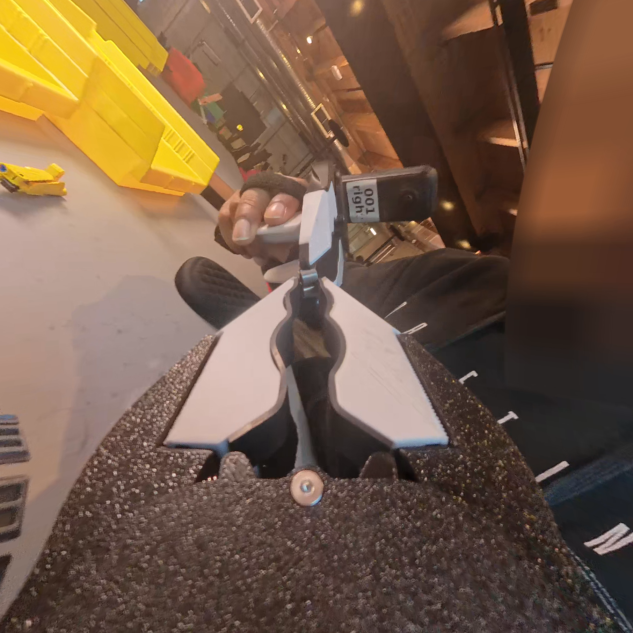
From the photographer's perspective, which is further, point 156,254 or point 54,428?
point 156,254

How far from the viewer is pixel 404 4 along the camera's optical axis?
111.96 inches

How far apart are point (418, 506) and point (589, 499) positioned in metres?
0.244

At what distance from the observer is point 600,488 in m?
0.200

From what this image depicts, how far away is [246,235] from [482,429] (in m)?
0.164

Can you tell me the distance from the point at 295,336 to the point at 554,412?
323mm

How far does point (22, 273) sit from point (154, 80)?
124.2 cm

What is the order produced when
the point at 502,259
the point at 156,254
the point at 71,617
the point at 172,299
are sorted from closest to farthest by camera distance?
1. the point at 71,617
2. the point at 172,299
3. the point at 156,254
4. the point at 502,259

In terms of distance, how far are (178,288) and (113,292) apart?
0.079m

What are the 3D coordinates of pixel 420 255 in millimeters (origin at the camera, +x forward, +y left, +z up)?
(436, -160, 94)

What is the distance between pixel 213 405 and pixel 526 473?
0.235ft

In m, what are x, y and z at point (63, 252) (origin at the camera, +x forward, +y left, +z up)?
(0.215, 0.196, 0.050)

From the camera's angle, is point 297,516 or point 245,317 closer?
point 297,516

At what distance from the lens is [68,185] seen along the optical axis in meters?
0.277

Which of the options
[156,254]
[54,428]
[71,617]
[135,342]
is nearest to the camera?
[71,617]

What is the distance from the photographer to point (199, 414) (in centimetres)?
7.0

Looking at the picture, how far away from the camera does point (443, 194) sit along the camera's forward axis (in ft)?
14.202

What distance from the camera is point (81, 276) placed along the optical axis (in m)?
0.213

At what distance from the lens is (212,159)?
52.1cm

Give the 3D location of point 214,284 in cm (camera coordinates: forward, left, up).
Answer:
(34.2, 12.5, 4.0)

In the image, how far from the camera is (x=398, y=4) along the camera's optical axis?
284.6 cm

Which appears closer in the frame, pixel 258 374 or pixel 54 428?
pixel 258 374

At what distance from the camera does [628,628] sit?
16.6cm
